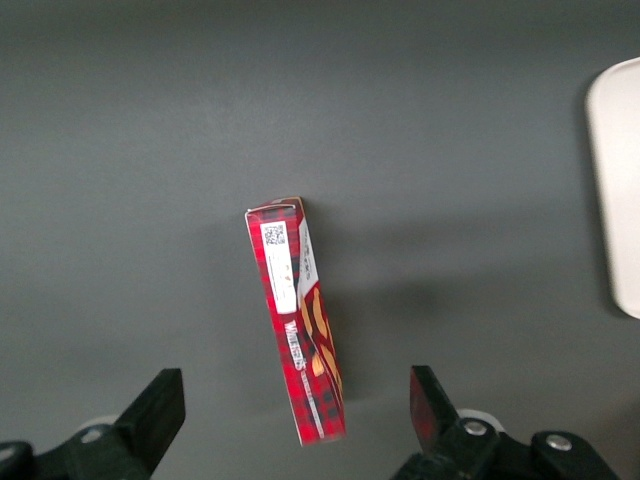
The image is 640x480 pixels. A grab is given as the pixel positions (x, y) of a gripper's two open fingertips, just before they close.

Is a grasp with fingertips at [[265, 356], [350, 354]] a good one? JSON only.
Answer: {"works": true}

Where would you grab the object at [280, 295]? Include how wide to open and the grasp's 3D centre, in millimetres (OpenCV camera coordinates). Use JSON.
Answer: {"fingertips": [[253, 316], [338, 331]], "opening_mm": 74, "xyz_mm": [-23, 68, 335]}

